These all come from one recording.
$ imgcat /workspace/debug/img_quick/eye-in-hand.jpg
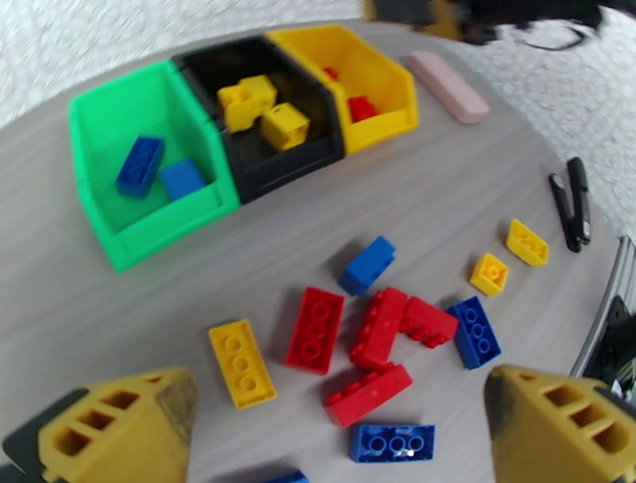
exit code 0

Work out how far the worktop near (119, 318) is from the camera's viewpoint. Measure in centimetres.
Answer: 22.1
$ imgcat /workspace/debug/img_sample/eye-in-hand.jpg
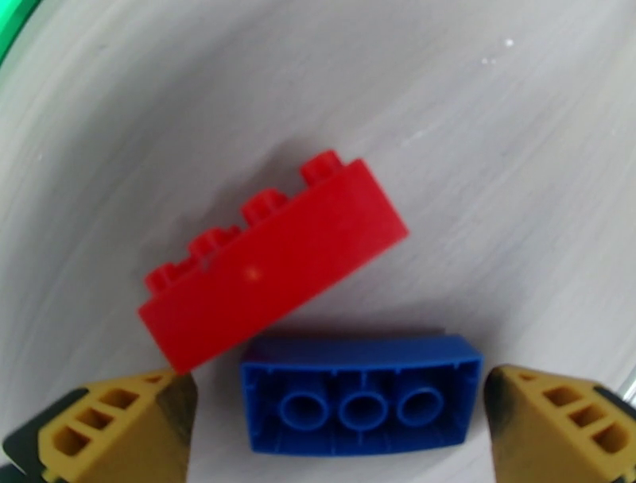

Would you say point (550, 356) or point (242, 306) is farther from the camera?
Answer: point (550, 356)
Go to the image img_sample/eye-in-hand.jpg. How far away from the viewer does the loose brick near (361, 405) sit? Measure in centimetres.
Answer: 8.5
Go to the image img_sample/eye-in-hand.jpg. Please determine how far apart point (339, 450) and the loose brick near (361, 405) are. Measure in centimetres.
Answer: 1.6
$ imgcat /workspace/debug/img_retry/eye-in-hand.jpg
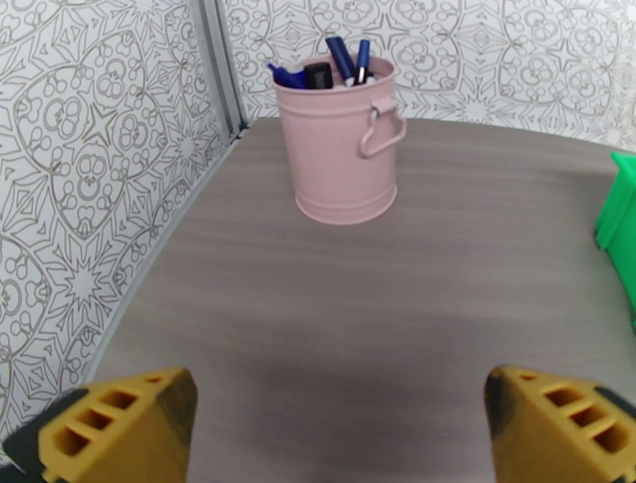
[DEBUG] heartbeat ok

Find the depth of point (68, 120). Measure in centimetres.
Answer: 21.4
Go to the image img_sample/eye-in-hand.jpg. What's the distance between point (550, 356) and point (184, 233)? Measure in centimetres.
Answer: 14.0
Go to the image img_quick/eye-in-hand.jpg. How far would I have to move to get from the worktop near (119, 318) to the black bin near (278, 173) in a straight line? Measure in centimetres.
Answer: 18.9
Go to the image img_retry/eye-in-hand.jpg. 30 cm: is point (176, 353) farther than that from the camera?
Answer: no
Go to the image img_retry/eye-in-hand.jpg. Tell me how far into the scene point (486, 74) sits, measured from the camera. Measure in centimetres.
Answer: 36.0
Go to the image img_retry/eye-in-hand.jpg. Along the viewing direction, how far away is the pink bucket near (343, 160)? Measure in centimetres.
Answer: 23.2
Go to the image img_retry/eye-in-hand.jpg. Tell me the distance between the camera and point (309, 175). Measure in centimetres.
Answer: 25.3
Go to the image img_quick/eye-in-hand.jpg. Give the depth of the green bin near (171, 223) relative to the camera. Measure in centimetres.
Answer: 23.8
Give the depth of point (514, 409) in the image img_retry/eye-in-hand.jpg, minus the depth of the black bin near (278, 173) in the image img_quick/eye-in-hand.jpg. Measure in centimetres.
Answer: -21.5
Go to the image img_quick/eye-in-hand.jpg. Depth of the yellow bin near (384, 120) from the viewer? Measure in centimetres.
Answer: 34.9
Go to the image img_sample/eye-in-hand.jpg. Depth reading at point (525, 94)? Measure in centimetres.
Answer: 9.5
